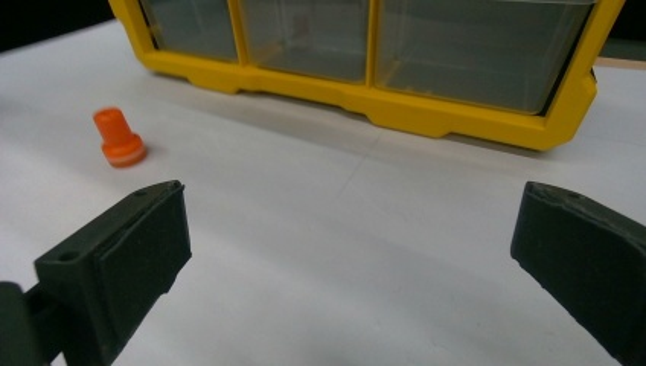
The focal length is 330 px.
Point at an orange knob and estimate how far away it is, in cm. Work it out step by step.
Location: (124, 148)
Endpoints: (107, 108), (130, 165)
Size in pixels = sqrt((130 - 107)**2 + (165 - 108)**2) = 61 px
True size ~ 3.9 cm
Depth = focal length * true size / size in pixels = 330 * 3.9 / 61 = 21.1 cm
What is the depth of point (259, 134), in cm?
25.8
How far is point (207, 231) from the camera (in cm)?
18.4
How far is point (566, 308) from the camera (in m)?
0.08
